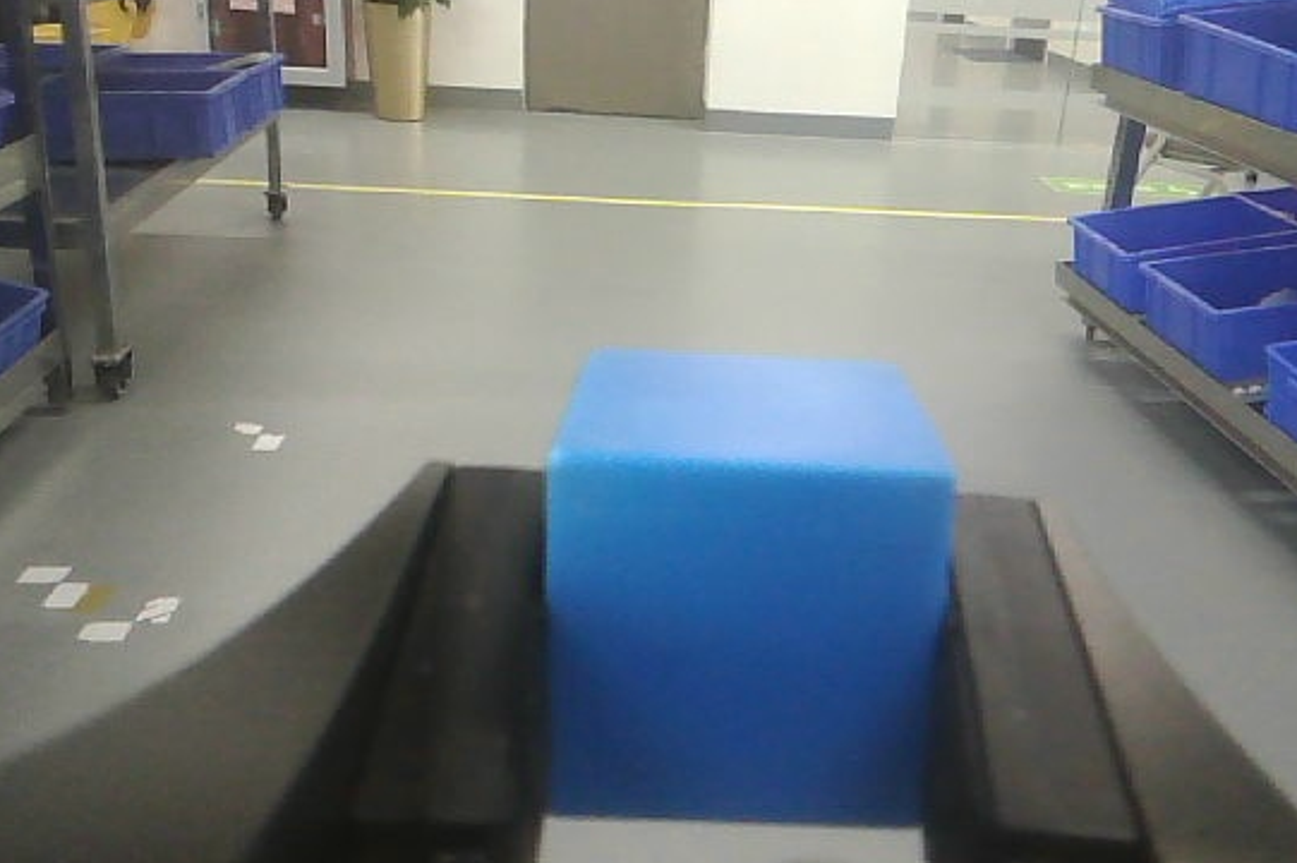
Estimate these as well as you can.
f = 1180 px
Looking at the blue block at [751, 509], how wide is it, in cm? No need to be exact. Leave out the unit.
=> 3
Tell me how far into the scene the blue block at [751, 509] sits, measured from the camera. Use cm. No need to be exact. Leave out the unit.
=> 9
